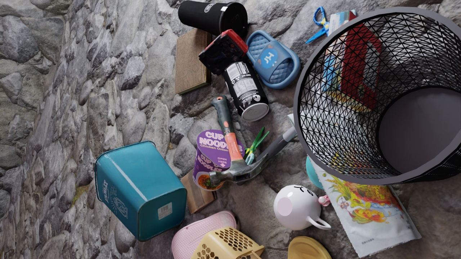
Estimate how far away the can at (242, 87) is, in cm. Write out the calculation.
Edges: (234, 62), (259, 119)
Physical size ≈ 15.8 cm
Size in the image = √((259 − 234)² + (119 − 62)²) = 62 px
Focal length ≈ 330 px
Distance = focal length × physical size / size in the image = 330 × 15.8 / 62 = 84.1 cm
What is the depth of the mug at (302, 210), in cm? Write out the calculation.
Edges: (277, 194), (330, 228)
Physical size ≈ 12.7 cm
Size in the image = √((330 − 277)² + (228 − 194)²) = 63 px
Distance = focal length × physical size / size in the image = 330 × 12.7 / 63 = 66.5 cm
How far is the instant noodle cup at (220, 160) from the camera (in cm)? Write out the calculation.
Edges: (215, 129), (215, 190)
Physical size ≈ 15.4 cm
Size in the image = 190 − 129 = 61 px
Distance = focal length × physical size / size in the image = 330 × 15.4 / 61 = 83.3 cm
